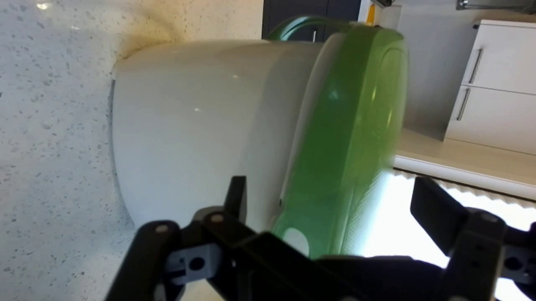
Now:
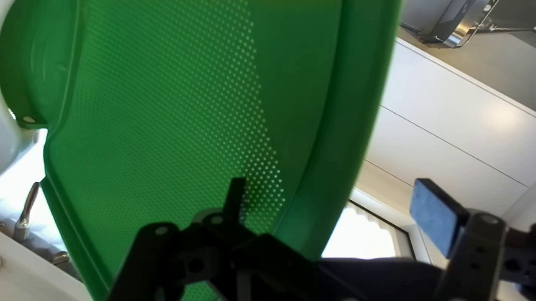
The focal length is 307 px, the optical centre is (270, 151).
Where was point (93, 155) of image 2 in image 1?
hidden
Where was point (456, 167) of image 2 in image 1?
out of view
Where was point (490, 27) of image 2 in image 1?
out of view
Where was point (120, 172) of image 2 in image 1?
hidden
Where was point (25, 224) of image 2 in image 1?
hidden
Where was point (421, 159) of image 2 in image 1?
out of view
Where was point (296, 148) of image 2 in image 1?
out of view
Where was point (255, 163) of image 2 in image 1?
out of view
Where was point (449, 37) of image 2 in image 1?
out of view
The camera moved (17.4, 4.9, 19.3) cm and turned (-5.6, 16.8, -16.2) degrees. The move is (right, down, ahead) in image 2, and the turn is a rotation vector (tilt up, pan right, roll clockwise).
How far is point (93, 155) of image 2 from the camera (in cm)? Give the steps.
Match in image 1: hidden, so can't triangulate
Depth by eye ≈ 21.0 cm
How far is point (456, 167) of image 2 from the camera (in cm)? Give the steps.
Match in image 1: out of view, so can't triangulate
Depth by eye ≈ 158.9 cm
